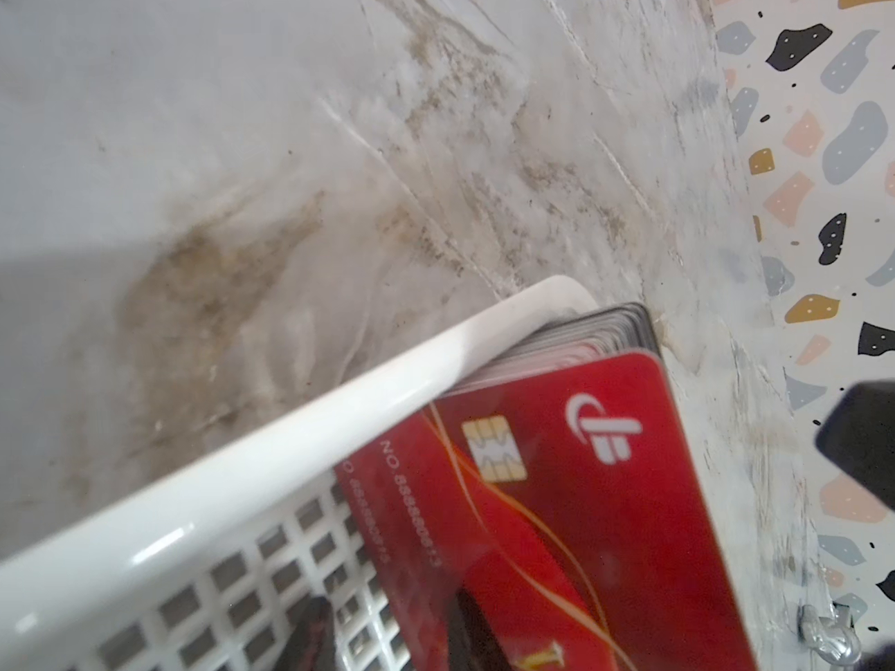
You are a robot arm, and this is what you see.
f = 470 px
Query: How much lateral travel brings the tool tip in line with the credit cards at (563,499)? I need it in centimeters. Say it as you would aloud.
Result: Right three centimetres.
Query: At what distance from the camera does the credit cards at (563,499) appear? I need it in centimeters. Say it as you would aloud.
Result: Seven centimetres.
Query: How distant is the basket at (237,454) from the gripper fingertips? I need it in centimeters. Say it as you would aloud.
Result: Six centimetres.
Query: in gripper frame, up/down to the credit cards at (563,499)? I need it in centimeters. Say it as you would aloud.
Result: Up four centimetres.
